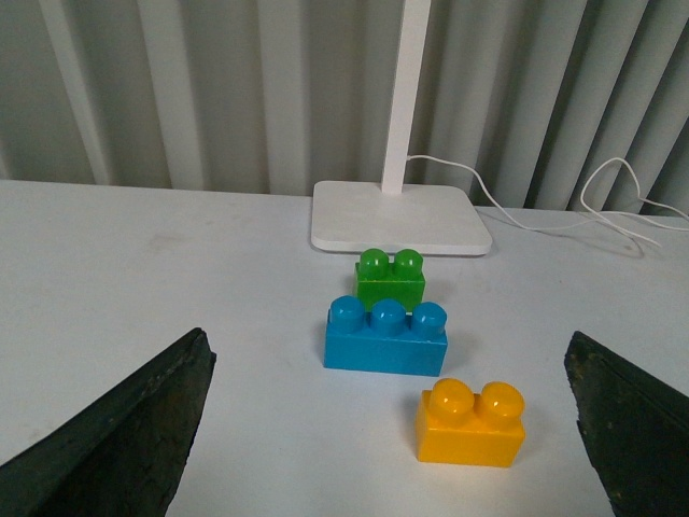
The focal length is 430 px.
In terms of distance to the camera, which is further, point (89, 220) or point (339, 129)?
point (339, 129)

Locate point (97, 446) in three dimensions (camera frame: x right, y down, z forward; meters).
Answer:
(-0.036, 0.027, 0.063)

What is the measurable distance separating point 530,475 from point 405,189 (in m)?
0.432

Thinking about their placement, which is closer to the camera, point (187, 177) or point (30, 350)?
point (30, 350)

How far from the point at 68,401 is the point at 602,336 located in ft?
1.516

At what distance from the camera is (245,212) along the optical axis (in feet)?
1.949

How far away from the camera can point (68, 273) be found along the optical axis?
1.481 ft

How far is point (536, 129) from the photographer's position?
1.932 feet

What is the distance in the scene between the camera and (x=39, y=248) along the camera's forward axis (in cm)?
48.9

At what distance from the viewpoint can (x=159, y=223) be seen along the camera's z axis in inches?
21.81

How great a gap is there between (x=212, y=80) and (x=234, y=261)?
29.2 cm

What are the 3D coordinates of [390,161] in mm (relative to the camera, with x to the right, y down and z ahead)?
(63, -140, 581)

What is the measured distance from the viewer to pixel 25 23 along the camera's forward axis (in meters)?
0.573

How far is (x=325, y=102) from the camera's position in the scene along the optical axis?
0.622m

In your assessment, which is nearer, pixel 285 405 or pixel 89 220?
pixel 285 405

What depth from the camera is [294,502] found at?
0.854 feet

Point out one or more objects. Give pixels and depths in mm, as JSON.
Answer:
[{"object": "yellow block", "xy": [472, 424], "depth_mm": 269}]

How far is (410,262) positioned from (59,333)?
1.045 feet
